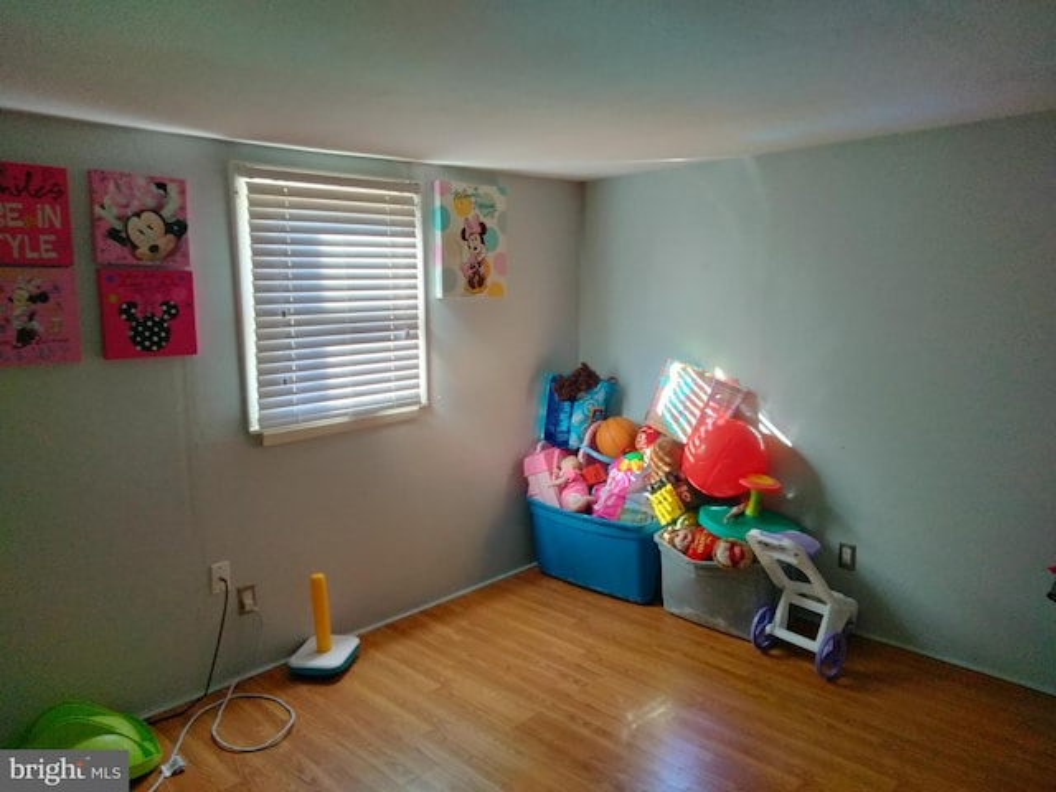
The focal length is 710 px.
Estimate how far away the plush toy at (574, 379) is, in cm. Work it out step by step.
Edge pixels: (554, 394), (597, 372)
Actual size ≈ 25.2 cm
Size in the image = sqrt((597 - 554)^2 + (394 - 372)^2) = 48 px
Depth = focal length * actual size / size in the image = 710 * 25.2 / 48 = 372.8 cm
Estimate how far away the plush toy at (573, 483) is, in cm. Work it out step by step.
Edge pixels: (565, 455), (581, 512)
Actual size ≈ 29.4 cm
Size in the image = sqrt((581 - 565)^2 + (512 - 455)^2) = 59 px
Depth = focal length * actual size / size in the image = 710 * 29.4 / 59 = 353.8 cm
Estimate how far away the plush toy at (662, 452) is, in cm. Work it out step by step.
Edge pixels: (664, 434), (664, 475)
Actual size ≈ 19.2 cm
Size in the image = 475 - 434 = 41 px
Depth = focal length * actual size / size in the image = 710 * 19.2 / 41 = 332.5 cm
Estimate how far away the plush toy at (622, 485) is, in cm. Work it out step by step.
Edge pixels: (638, 451), (606, 519)
Actual size ≈ 36.0 cm
Size in the image = sqrt((638 - 606)^2 + (519 - 451)^2) = 75 px
Depth = focal length * actual size / size in the image = 710 * 36.0 / 75 = 340.8 cm
